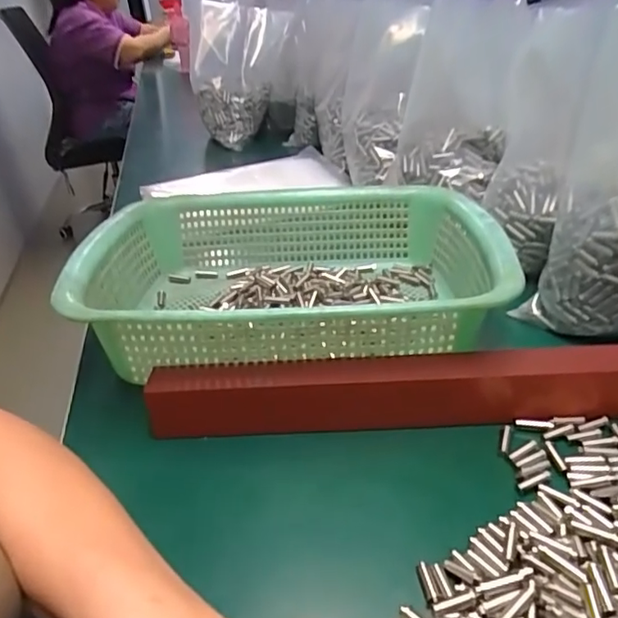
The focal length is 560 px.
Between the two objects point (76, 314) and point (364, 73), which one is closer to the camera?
point (76, 314)

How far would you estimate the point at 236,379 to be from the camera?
12.90 inches

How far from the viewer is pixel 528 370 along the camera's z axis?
12.85 inches

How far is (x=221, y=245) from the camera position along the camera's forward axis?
51.4 cm

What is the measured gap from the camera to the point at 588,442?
0.321m

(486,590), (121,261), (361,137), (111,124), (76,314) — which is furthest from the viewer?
(111,124)

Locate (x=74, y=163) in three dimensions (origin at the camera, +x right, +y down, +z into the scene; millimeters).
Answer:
(-866, -539, 2065)

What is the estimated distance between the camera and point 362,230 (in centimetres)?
51.0

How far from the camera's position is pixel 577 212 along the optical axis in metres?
0.387

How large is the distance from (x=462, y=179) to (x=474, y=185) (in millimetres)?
14

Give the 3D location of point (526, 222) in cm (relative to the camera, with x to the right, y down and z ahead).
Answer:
(18.1, -7.2, 46.3)

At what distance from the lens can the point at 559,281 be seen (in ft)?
1.326

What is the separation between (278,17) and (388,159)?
0.357m

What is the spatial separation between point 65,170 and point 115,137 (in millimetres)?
224

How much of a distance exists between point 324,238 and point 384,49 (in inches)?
11.27

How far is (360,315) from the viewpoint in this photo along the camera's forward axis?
1.039 feet

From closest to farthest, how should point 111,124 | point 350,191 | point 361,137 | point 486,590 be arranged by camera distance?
1. point 486,590
2. point 350,191
3. point 361,137
4. point 111,124

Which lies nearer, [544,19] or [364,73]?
[544,19]

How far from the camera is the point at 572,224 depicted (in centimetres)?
39.0

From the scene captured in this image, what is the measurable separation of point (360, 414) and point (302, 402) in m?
0.036

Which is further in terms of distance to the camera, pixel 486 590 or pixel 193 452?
pixel 193 452

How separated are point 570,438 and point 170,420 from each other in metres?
0.237

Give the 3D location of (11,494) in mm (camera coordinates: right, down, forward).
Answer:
(-128, 80, 239)
